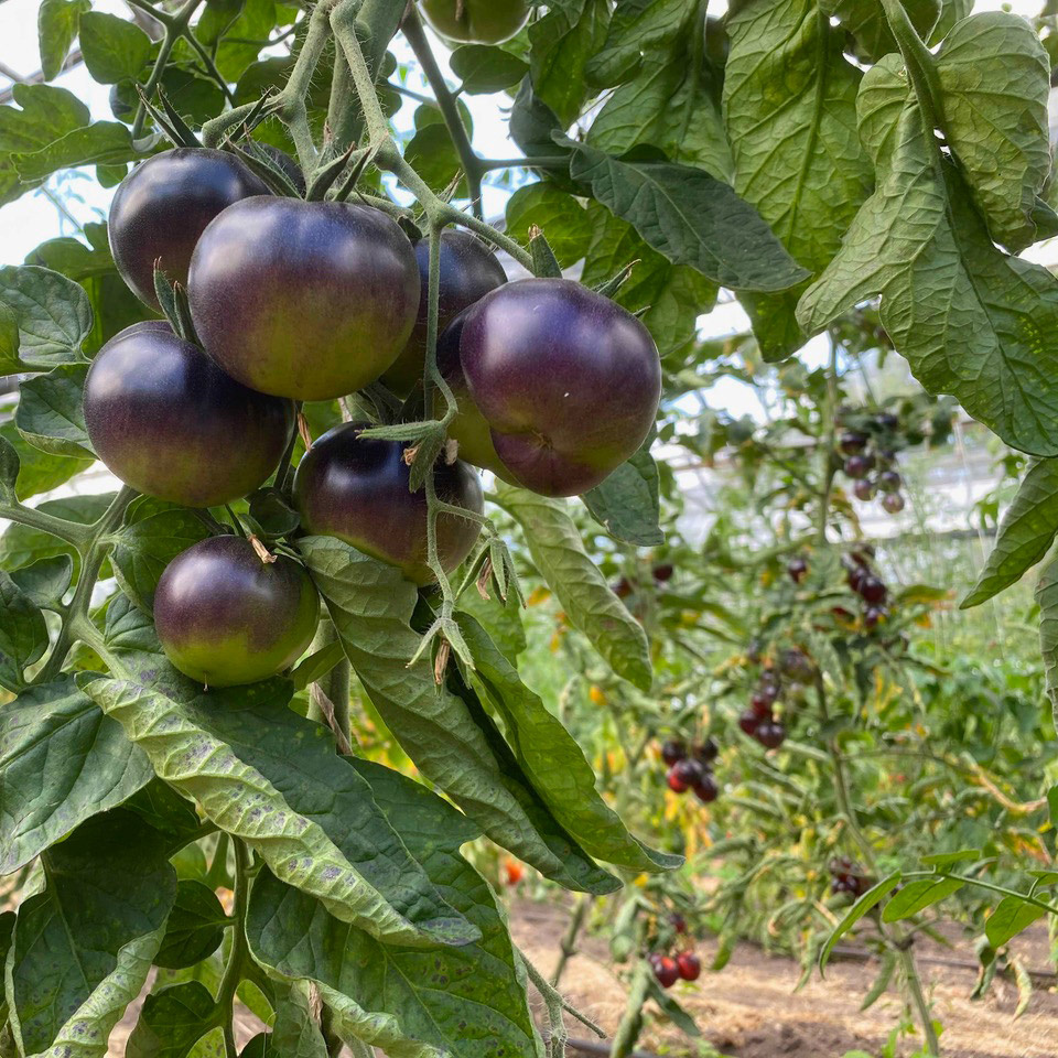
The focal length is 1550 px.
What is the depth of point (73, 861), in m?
0.356
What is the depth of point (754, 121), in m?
0.458
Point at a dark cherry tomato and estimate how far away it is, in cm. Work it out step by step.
Position in the image: (303, 295)
Edges: (191, 283), (413, 306)
Apparent size = √((413 − 191)² + (306 − 283)²) = 223 px
True size ≈ 4.8 cm
Distance = focal length × true size ÷ apparent size = 1550 × 4.8 ÷ 223 = 33.4 cm
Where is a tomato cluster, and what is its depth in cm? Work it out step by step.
Position in the image: (328, 346)
Edges: (88, 384), (659, 392)
Apparent size = √((659 − 88)² + (392 − 384)²) = 571 px
True size ≈ 13.0 cm
Distance = focal length × true size ÷ apparent size = 1550 × 13.0 ÷ 571 = 35.3 cm
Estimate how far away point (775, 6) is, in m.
0.451
